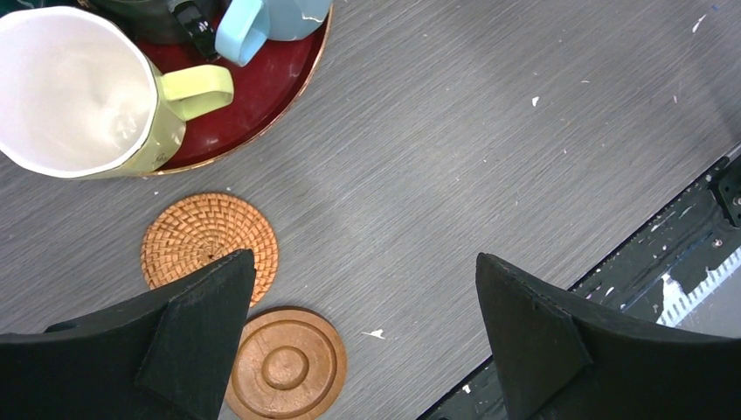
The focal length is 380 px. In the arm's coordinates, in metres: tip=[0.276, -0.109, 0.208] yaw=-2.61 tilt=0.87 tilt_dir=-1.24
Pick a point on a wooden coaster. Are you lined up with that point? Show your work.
Wooden coaster: pixel (209, 225)
Spot straight below the gripper: (316, 226)
Gap right in the image ~ -0.090 m
Gap up in the image ~ 0.003 m
Image right, in the arm's axes = (cos(yaw), sin(yaw)) = (cos(-2.61), sin(-2.61)) = (-0.862, -0.507)
Image up, in the arm's axes = (-sin(yaw), cos(yaw)) = (0.507, -0.862)
Move = gap right * image right + gap up * image up = -0.090 * (-0.862, -0.507) + 0.003 * (0.507, -0.862) = (0.079, 0.043) m
New position = tip + move = (0.276, -0.109) + (0.079, 0.043) = (0.355, -0.066) m
Distance to move = sqrt(0.079**2 + 0.043**2) = 0.090 m
Lined up (within 0.02 m)? 0.090 >= 0.02, so no
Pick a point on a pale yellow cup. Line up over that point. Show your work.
Pale yellow cup: pixel (96, 114)
Spot straight below the gripper: (316, 226)
Gap right in the image ~ -0.161 m
Gap up in the image ~ 0.085 m
Image right, in the arm's axes = (cos(yaw), sin(yaw)) = (cos(-2.61), sin(-2.61)) = (-0.862, -0.507)
Image up, in the arm's axes = (-sin(yaw), cos(yaw)) = (0.507, -0.862)
Move = gap right * image right + gap up * image up = -0.161 * (-0.862, -0.507) + 0.085 * (0.507, -0.862) = (0.182, 0.008) m
New position = tip + move = (0.276, -0.109) + (0.182, 0.008) = (0.458, -0.101) m
Distance to move = sqrt(0.182**2 + 0.008**2) = 0.182 m
Lined up already (within 0.02 m)? 0.182 >= 0.02, so no
